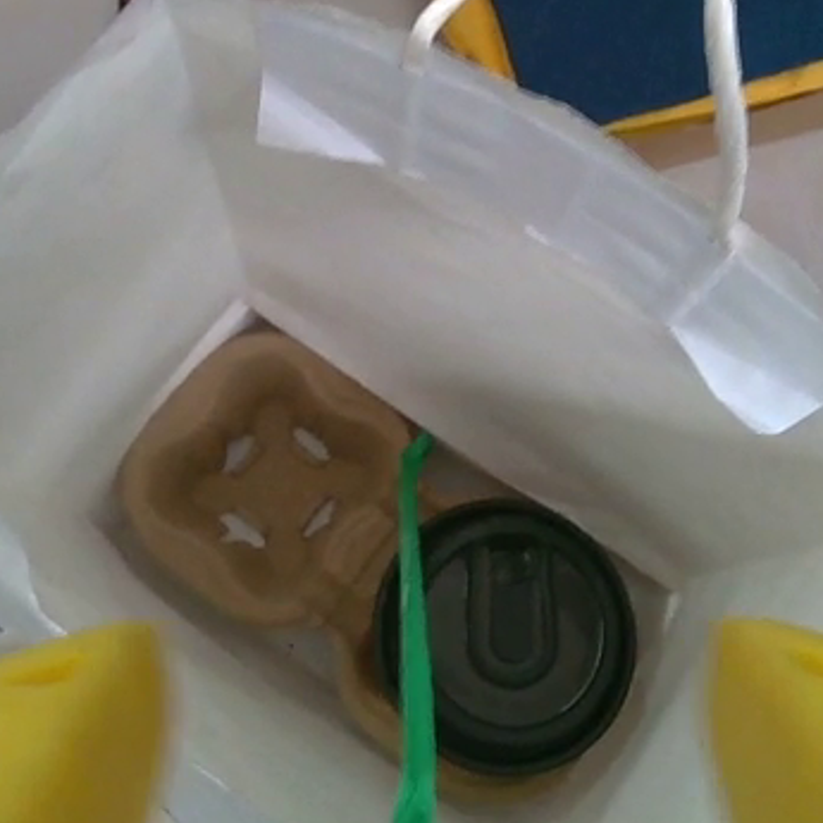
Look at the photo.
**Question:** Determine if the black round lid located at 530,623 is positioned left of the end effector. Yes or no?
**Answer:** no

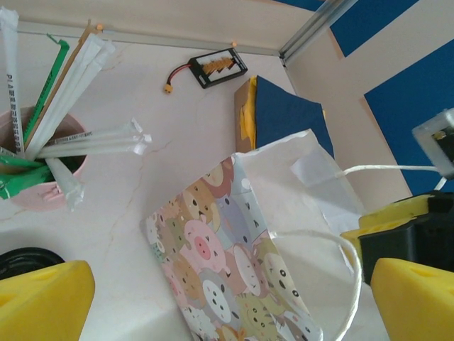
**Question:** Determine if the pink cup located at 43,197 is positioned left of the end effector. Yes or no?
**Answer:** yes

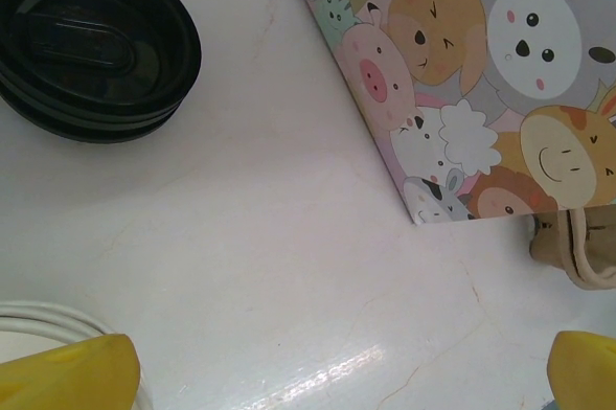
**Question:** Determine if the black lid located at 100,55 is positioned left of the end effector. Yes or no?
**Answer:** yes

